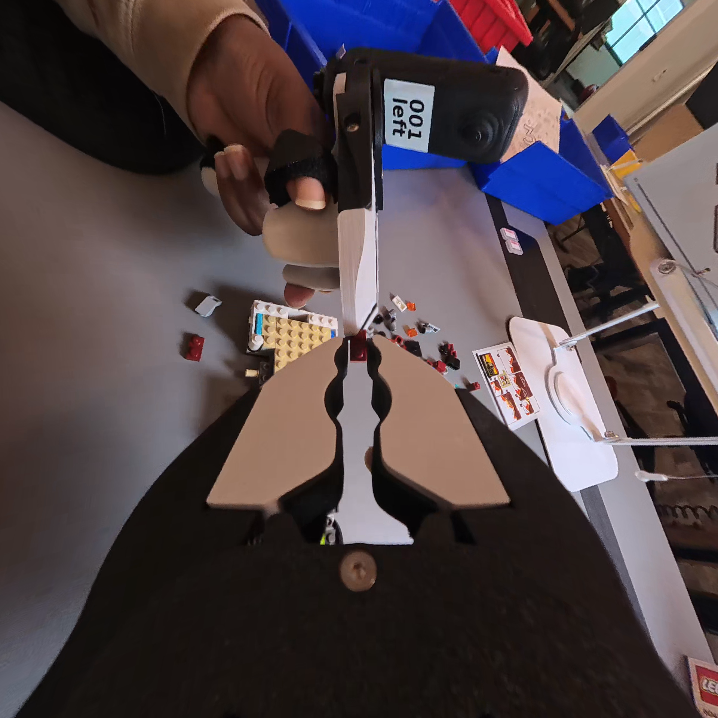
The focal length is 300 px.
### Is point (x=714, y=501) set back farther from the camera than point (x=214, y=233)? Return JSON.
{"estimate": true}

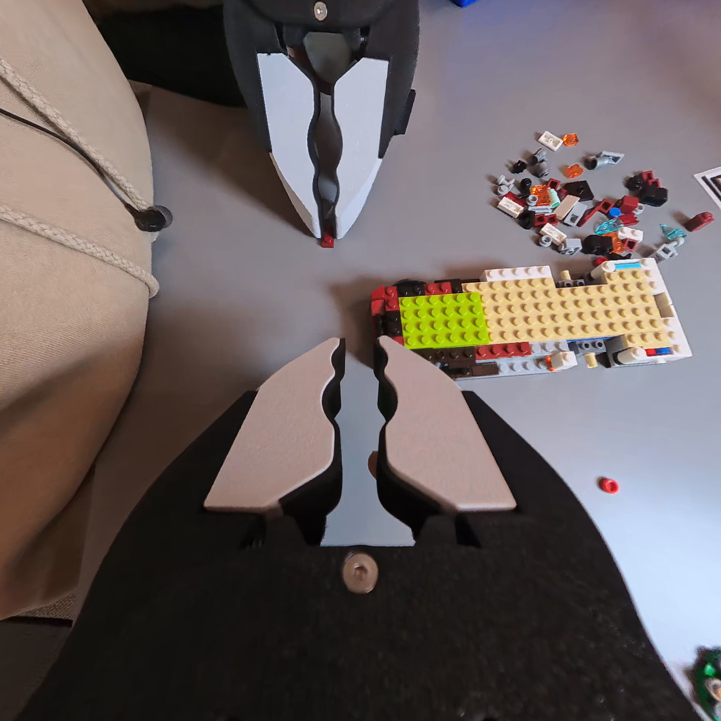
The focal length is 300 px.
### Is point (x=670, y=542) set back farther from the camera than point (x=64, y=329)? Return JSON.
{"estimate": true}

